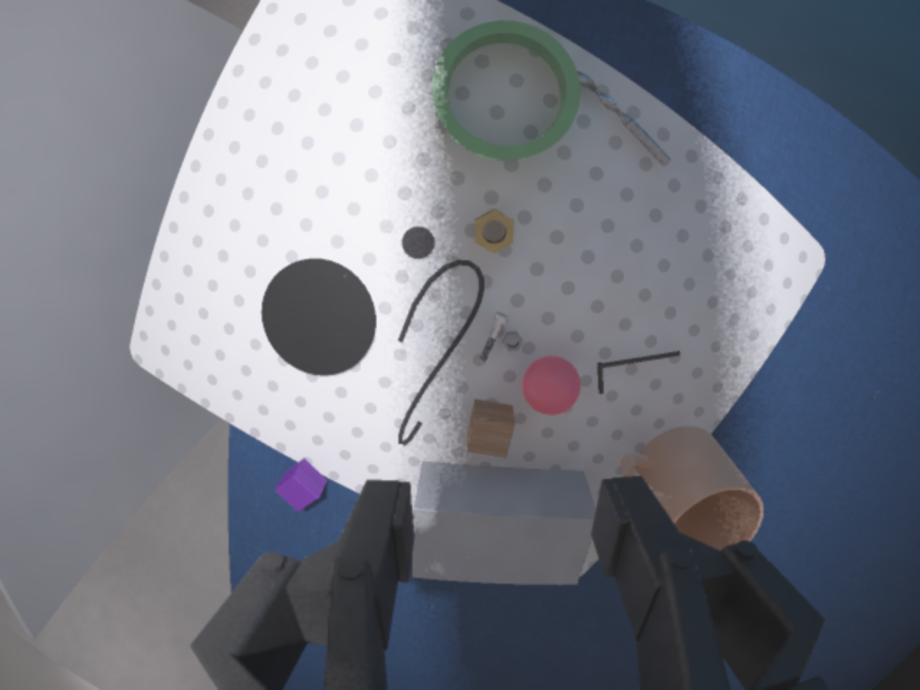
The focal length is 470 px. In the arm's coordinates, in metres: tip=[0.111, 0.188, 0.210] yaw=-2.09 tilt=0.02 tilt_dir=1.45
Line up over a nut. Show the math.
Nut: pixel (499, 243)
Going straight down, the gripper lands at: (486, 286)
Gap right in the image ≈ 0.008 m
Gap up in the image ≈ 0.033 m
Image right, in the arm's axes = (cos(yaw), sin(yaw)) = (cos(-2.09), sin(-2.09)) = (-0.496, -0.868)
Image up, in the arm's axes = (-sin(yaw), cos(yaw)) = (0.868, -0.496)
Move = gap right * image right + gap up * image up = 0.008 * (-0.496, -0.868) + 0.033 * (0.868, -0.496) = (0.025, -0.023) m
Goal = tip + move = (0.111, 0.188) + (0.025, -0.023) = (0.136, 0.165) m
Distance to move = sqrt(0.025^2 + (-0.023)^2) = 0.034 m
Already lined up (within 0.02 m)? 0.034 >= 0.02, so no
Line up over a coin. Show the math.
Coin: pixel (417, 242)
Going straight down, the gripper lands at: (486, 286)
Gap right in the image ≈ -0.048 m
Gap up in the image ≈ 0.032 m
Image right, in the arm's axes = (cos(yaw), sin(yaw)) = (cos(-2.09), sin(-2.09)) = (-0.496, -0.868)
Image up, in the arm's axes = (-sin(yaw), cos(yaw)) = (0.868, -0.496)
Move = gap right * image right + gap up * image up = -0.048 * (-0.496, -0.868) + 0.032 * (0.868, -0.496) = (0.052, 0.026) m
Goal = tip + move = (0.111, 0.188) + (0.052, 0.026) = (0.163, 0.214) m
Distance to move = sqrt(0.052^2 + 0.026^2) = 0.058 m
Already lined up (within 0.02 m)? 0.058 >= 0.02, so no
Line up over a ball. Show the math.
Ball: pixel (551, 385)
Going straight down, the gripper lands at: (486, 286)
Gap right in the image ≈ 0.043 m
Gap up in the image ≈ -0.059 m
Image right, in the arm's axes = (cos(yaw), sin(yaw)) = (cos(-2.09), sin(-2.09)) = (-0.496, -0.868)
Image up, in the arm's axes = (-sin(yaw), cos(yaw)) = (0.868, -0.496)
Move = gap right * image right + gap up * image up = 0.043 * (-0.496, -0.868) + (-0.059) * (0.868, -0.496) = (-0.073, -0.008) m
Goal = tip + move = (0.111, 0.188) + (-0.073, -0.008) = (0.038, 0.180) m
Distance to move = sqrt((-0.073)^2 + (-0.008)^2) = 0.073 m
Already lined up (within 0.02 m)? 0.073 >= 0.02, so no
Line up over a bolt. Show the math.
Bolt: pixel (493, 334)
Going straight down, the gripper lands at: (486, 286)
Gap right in the image ≈ 0.005 m
Gap up in the image ≈ -0.033 m
Image right, in the arm's axes = (cos(yaw), sin(yaw)) = (cos(-2.09), sin(-2.09)) = (-0.496, -0.868)
Image up, in the arm's axes = (-sin(yaw), cos(yaw)) = (0.868, -0.496)
Move = gap right * image right + gap up * image up = 0.005 * (-0.496, -0.868) + (-0.033) * (0.868, -0.496) = (-0.031, 0.012) m
Goal = tip + move = (0.111, 0.188) + (-0.031, 0.012) = (0.080, 0.200) m
Distance to move = sqrt((-0.031)^2 + 0.012^2) = 0.033 m
Already lined up (within 0.02 m)? 0.033 >= 0.02, so no
